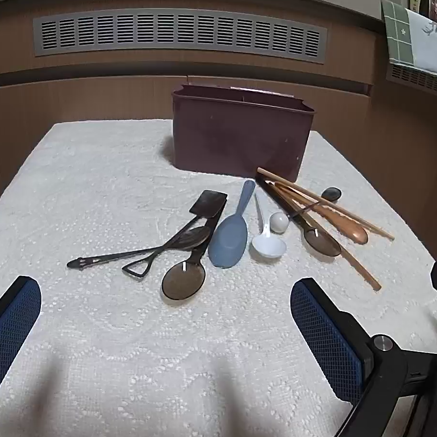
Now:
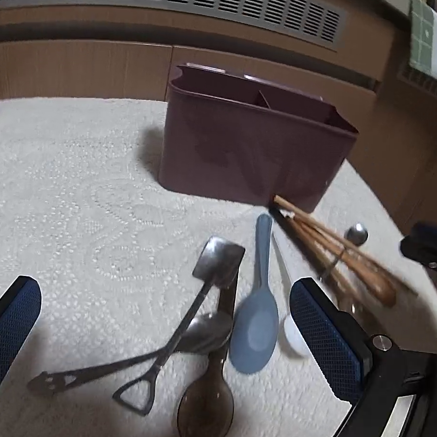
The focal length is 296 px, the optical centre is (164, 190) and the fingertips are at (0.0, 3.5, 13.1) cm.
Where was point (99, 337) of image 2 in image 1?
[120, 240]
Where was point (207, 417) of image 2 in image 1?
[184, 283]
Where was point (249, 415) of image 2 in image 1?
[220, 292]
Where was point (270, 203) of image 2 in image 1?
[257, 175]
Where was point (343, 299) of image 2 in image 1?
[309, 231]
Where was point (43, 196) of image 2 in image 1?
[92, 173]
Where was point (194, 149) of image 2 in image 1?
[195, 137]
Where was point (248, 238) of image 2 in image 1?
[235, 195]
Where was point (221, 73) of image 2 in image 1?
[214, 87]
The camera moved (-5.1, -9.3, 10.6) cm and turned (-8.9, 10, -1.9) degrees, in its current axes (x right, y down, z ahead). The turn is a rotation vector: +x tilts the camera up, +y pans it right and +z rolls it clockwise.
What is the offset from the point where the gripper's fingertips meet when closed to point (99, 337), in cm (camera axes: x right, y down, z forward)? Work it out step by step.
Match in image 1: (120, 240)
Lens distortion: too large to triangulate
Depth by eye ≈ 17.1 cm
Right of the camera ≈ -4.2 cm
Down from the camera ≈ 9.5 cm
From the fingertips = (right, down, depth) - fingertips = (-4.2, 9.5, 17.1) - (0.0, 3.5, 13.1) = (-4.2, 6.0, 4.0) cm
Is that point where the fingertips would close? no
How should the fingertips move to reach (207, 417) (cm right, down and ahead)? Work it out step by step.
Match in image 1: (184, 283)
Lens distortion: too large to triangulate
Depth by eye ≈ 13.2 cm
Right of the camera ≈ 2.5 cm
Down from the camera ≈ 13.0 cm
From the fingertips = (right, down, depth) - fingertips = (2.5, 13.0, 13.2) - (0.0, 3.5, 13.1) = (2.5, 9.5, 0.1) cm
Is that point where the fingertips would close? no
